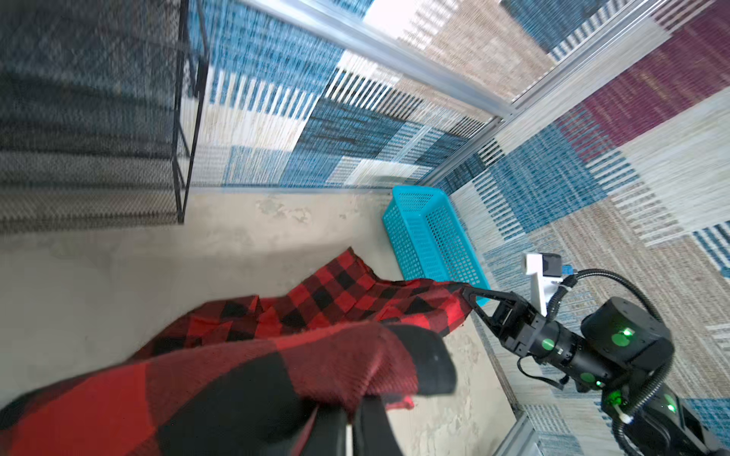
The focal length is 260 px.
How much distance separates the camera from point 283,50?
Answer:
37.9 cm.
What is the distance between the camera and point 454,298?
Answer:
42.9 cm.
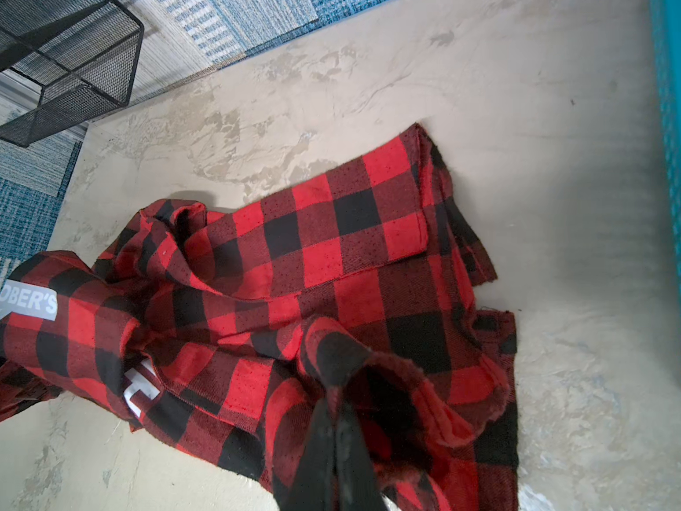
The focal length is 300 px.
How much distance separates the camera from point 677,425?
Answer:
16.5 cm.
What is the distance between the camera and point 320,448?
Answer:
7.3 cm.
